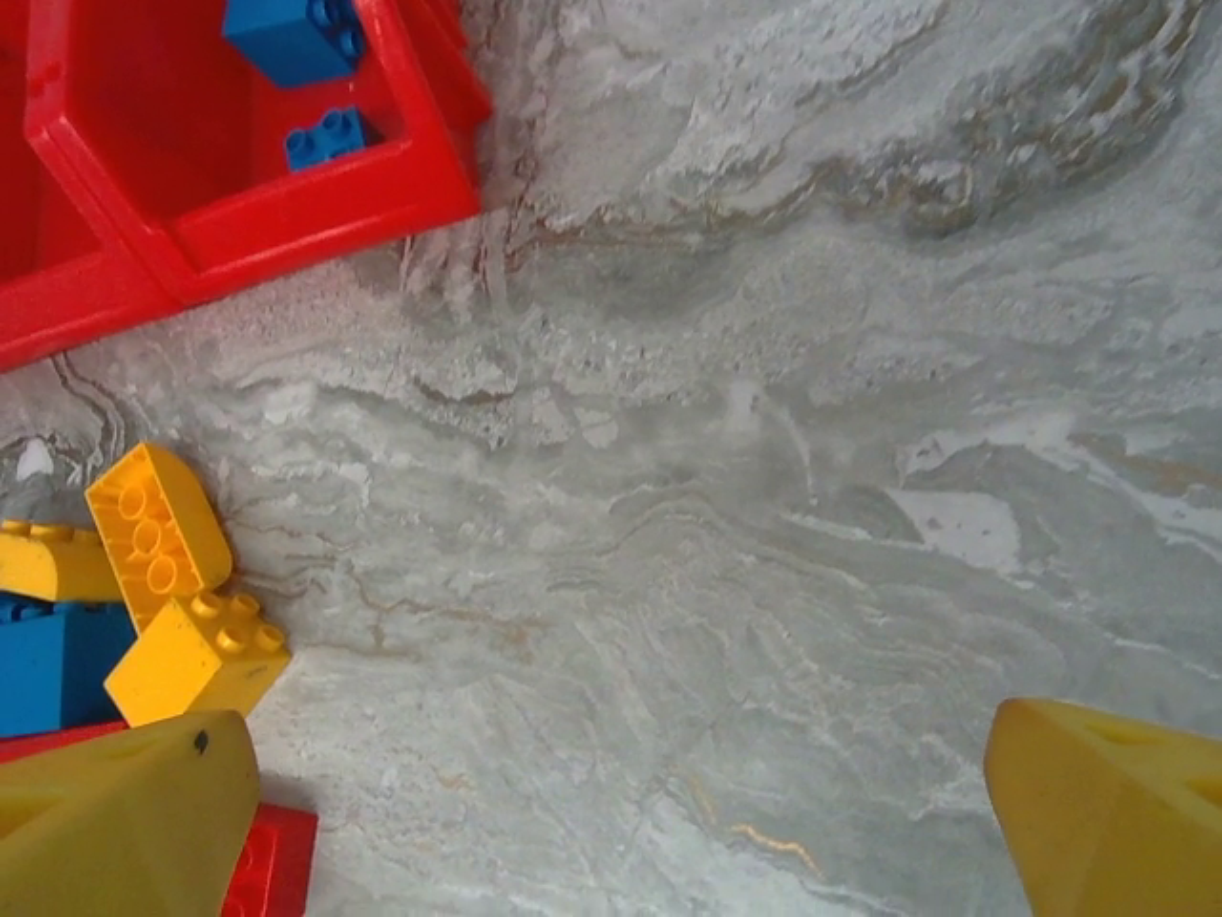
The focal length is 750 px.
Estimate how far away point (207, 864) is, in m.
0.084
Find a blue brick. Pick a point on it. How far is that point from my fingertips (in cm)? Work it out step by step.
Where the fingertips would meet: pixel (622, 741), depth ~ 9.3 cm
Blue brick: pixel (340, 132), depth ~ 26.5 cm
Ahead = object depth - fingertip depth = 26.5 - 9.3 = 17.2 cm
Right of the fingertips ~ -9.9 cm
Down from the fingertips ~ -15.2 cm
Straight-line distance = sqrt(ahead**2 + right**2 + down**2) = sqrt(17.2**2 + (-9.9)**2 + (-15.2)**2) = 25.0 cm
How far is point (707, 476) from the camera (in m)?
0.225
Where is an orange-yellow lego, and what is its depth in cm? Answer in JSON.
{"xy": [205, 654], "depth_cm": 23.2}
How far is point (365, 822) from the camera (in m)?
0.238
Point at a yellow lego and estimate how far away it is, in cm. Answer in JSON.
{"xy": [159, 526], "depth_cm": 26.2}
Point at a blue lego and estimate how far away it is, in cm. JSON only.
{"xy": [302, 42], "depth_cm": 28.1}
